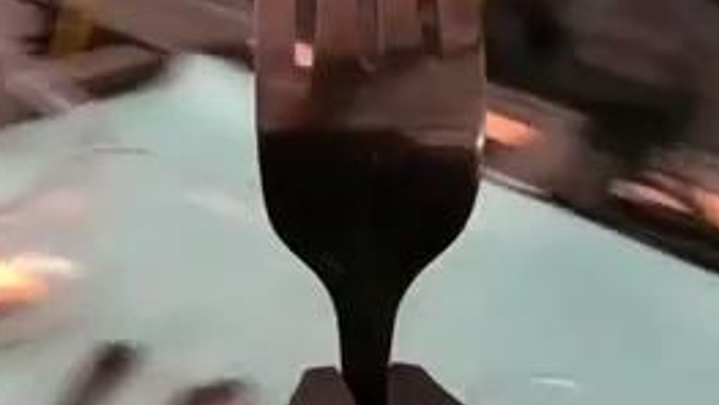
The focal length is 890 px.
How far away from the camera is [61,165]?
1.997 ft

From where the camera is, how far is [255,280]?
0.526 meters

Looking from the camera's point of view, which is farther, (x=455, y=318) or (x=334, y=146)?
(x=455, y=318)

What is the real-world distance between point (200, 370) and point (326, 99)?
361mm

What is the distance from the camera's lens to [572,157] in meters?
0.646

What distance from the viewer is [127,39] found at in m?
3.477

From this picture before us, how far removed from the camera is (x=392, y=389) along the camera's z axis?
9.7cm

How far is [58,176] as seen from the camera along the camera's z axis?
23.44 inches

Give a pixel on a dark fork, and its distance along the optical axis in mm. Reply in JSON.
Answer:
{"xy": [362, 105], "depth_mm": 102}

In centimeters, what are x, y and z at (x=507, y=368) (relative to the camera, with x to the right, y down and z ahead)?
(8.0, 9.2, 49.2)

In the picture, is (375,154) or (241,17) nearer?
(375,154)

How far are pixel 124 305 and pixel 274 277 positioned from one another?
0.317 feet

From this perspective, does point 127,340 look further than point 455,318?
No

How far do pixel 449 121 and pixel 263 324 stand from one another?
0.397 metres

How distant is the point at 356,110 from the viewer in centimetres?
10.2

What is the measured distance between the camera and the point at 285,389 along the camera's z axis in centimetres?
44.2

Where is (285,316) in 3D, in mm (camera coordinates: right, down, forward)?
(-43, 65, 499)
